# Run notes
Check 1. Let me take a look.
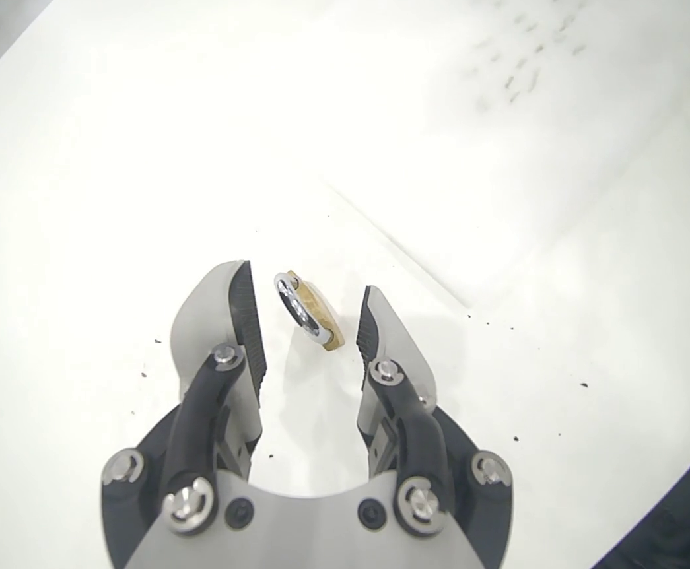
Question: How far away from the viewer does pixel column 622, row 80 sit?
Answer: 19.0 cm

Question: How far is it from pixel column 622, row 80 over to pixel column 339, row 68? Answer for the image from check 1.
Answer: 17.0 cm

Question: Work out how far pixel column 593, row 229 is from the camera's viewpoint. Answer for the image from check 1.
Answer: 18.1 cm

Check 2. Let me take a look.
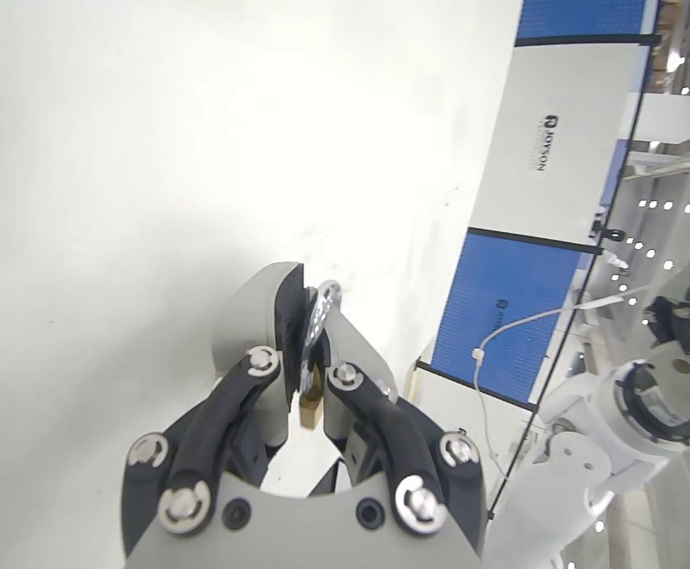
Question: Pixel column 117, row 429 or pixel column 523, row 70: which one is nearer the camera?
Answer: pixel column 117, row 429

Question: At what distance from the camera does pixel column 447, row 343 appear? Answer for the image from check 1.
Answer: 17.8 cm

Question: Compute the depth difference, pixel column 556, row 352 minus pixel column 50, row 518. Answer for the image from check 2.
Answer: 278.7 cm

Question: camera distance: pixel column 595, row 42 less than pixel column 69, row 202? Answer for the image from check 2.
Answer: no

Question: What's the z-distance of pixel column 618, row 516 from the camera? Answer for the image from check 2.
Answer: 325.8 cm

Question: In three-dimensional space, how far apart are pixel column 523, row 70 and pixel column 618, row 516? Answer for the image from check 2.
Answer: 445.7 cm

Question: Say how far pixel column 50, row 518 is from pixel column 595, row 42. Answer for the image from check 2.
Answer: 341.7 cm

